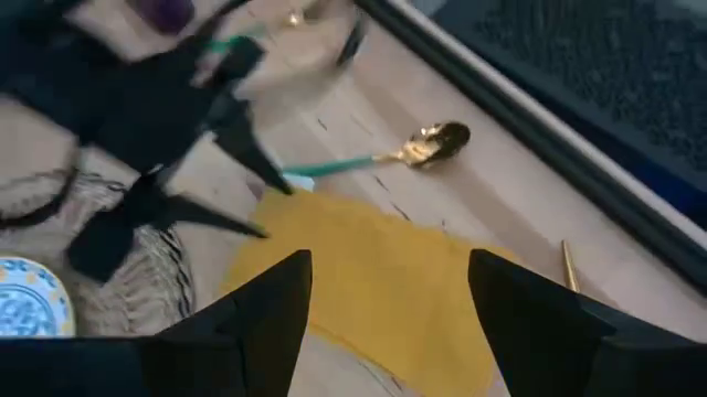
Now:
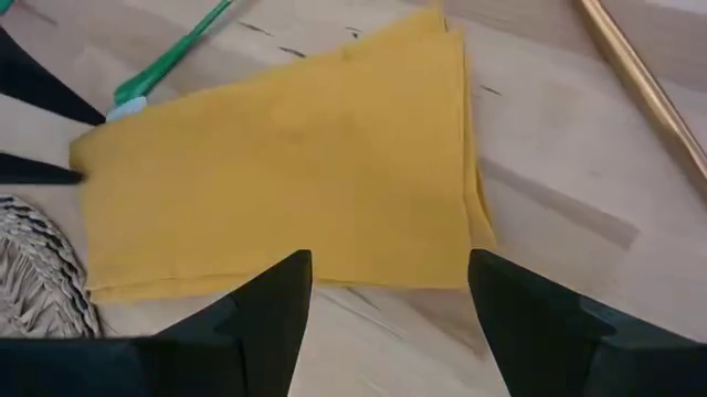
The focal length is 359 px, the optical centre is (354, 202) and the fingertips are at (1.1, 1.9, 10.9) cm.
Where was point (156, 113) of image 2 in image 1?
[314, 200]
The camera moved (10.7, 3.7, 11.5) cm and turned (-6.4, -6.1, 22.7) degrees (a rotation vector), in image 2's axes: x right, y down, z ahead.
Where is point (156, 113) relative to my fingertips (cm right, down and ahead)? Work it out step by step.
Match in image 1: (314, 200)
Lens distortion: small
Corrected for the turn = (314, 200) rotated by (6.4, 6.1, -22.7) degrees = (346, 169)
Disparity in x = 346 - 156 = 190 px
Pixels from centre = 346 - 354 = -8 px
Depth = (focal length * move right - pixels from centre * move ahead) / disparity = (359 * 10.7 - (-8) * 11.5) / 190 = (3841.3 - (-92)) / 190 = 3933.3 / 190 = 20.7 cm
Right of the camera: about -11.6 cm
Down from the camera: about -5.2 cm
Offset = (right, down, depth) - fingertips = (-11.6, -5.2, 20.7) - (1.1, 1.9, 10.9) = (-12.7, -7.1, 9.8) cm
Between the fingers? no
